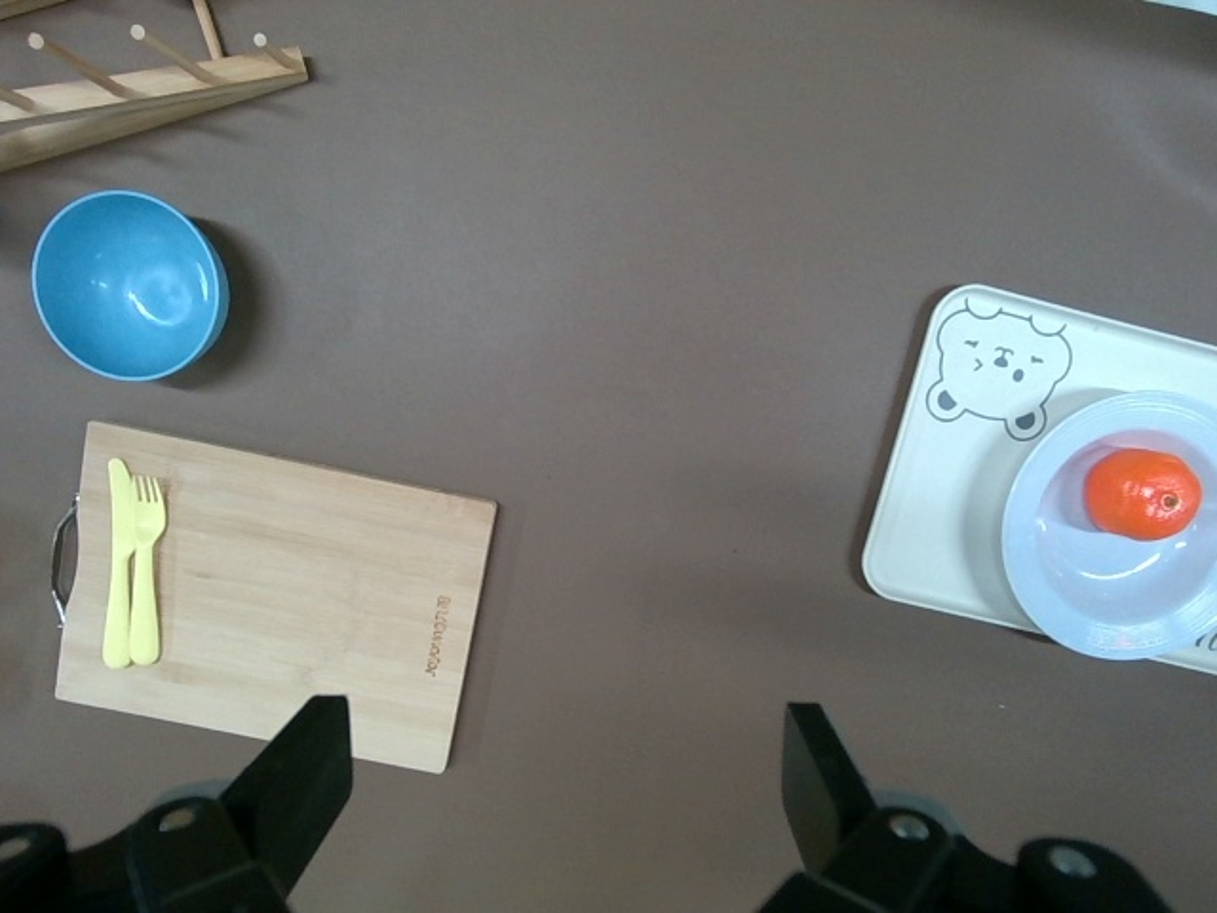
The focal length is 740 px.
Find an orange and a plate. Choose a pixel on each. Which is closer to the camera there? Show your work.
Orange: pixel (1143, 495), depth ≈ 55.9 cm
Plate: pixel (1113, 598), depth ≈ 62.8 cm
Comparison: 55.9 < 62.8
Closer: orange
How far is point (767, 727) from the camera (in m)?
0.64
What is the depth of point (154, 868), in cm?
9.6
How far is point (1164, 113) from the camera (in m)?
0.58
